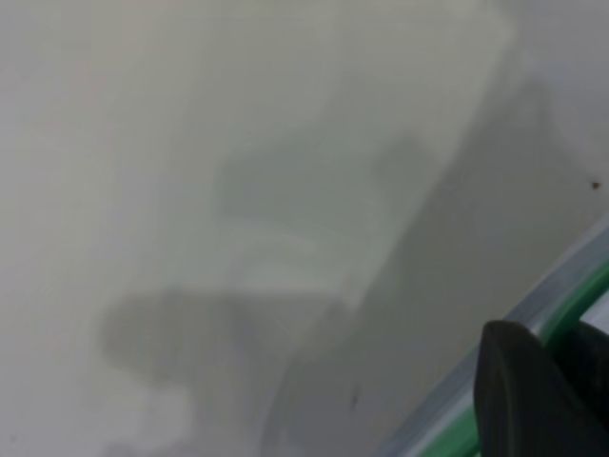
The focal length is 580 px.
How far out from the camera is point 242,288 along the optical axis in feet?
0.778

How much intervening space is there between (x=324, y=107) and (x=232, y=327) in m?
0.103

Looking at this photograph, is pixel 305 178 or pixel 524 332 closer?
pixel 524 332

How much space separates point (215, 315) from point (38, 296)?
0.068 m

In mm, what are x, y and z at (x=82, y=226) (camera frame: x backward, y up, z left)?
(-234, 4, 91)

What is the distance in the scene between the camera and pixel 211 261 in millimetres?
238

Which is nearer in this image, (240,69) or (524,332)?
(524,332)

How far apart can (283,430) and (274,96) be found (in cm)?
14.0

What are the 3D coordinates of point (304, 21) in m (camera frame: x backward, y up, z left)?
(-0.263, 0.096, 0.003)

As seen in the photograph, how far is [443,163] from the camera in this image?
0.258 metres

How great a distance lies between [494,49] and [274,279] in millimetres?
148

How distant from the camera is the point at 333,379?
236mm

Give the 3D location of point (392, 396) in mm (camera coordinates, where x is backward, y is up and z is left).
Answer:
(-238, -66, -33)

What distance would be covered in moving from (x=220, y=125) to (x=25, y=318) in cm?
10.9

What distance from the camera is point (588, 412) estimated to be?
9.1 cm

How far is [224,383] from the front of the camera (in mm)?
230

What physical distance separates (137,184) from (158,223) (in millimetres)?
18

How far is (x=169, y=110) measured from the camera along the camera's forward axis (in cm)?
24.7

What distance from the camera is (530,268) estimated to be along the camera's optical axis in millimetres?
255

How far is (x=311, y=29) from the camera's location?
0.262m

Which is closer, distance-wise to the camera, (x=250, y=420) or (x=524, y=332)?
(x=524, y=332)
